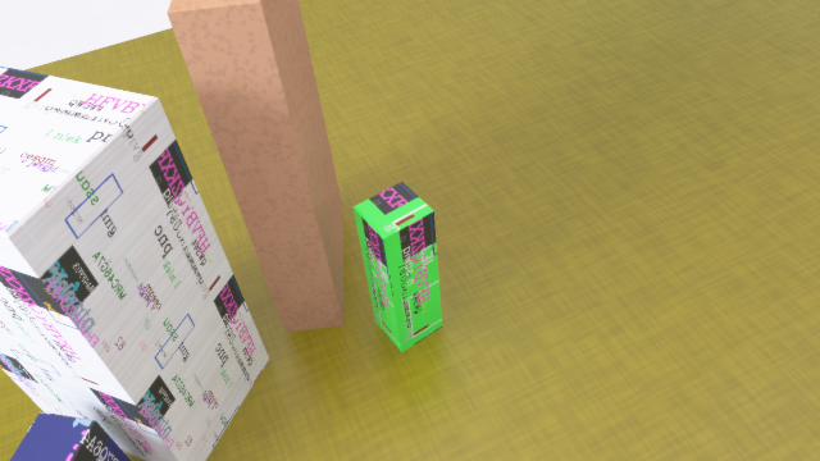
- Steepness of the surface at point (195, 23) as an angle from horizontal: 90°
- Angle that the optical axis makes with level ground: 46°
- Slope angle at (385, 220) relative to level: 0°
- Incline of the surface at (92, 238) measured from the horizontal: 90°
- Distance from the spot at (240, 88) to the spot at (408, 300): 118 mm
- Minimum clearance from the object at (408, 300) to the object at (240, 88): 16 mm
